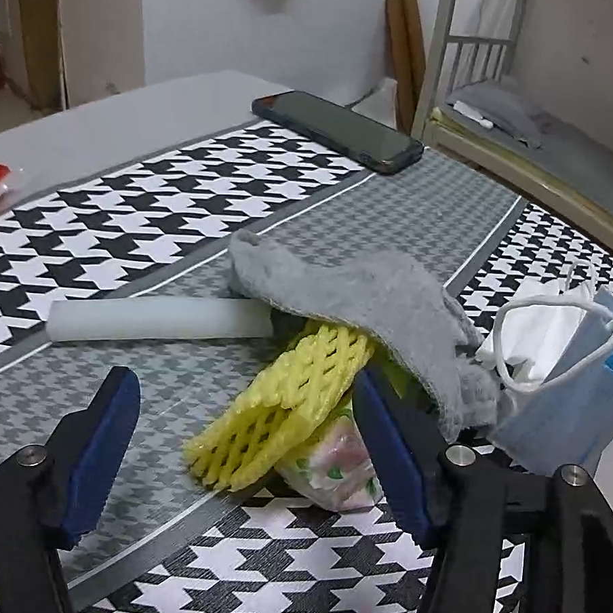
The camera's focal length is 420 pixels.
If the photo is revealed on screen with a downward wipe, which of the floral tissue pack or the white foam strip shows up first? The white foam strip
With x increasing to the right across the image, is the x-coordinate of the white foam strip less than that of the grey sock located at x=363, y=300? Yes
If the only one of the floral tissue pack and the black phone left unmoved is the one nearest the lens, is the floral tissue pack left unmoved? Yes
If the white foam strip stays put and the floral tissue pack is nudged so they touch, which way is the floral tissue pack nudged, right or left, as the camera sees it? Left
If the floral tissue pack and the black phone swapped places, would the floral tissue pack look bigger to the camera afterward? No
With y pointing up, when moving the mouse from the grey sock located at x=363, y=300 to the black phone, is the vertical offset positive or negative? Positive
